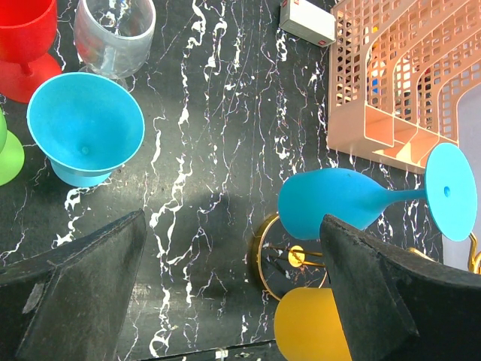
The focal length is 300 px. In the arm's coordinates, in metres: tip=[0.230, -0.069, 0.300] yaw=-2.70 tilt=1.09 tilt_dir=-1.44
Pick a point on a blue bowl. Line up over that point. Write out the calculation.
Blue bowl: pixel (86, 120)
Spot straight below the gripper: (127, 222)
Error right in the picture: about -0.063 m
Error up in the picture: about 0.099 m
Picture right, in the arm's axes = (cos(yaw), sin(yaw)) = (cos(-2.70), sin(-2.70)) = (-0.904, -0.427)
Picture up, in the arm's axes = (-sin(yaw), cos(yaw)) = (0.427, -0.904)
Move = error right * picture right + error up * picture up = -0.063 * (-0.904, -0.427) + 0.099 * (0.427, -0.904) = (0.099, -0.063) m
Target = tip + move = (0.230, -0.069) + (0.099, -0.063) = (0.329, -0.132) m
Distance to move = sqrt(0.099^2 + (-0.063)^2) = 0.117 m
Already lined up (within 0.02 m)? 0.117 >= 0.02, so no
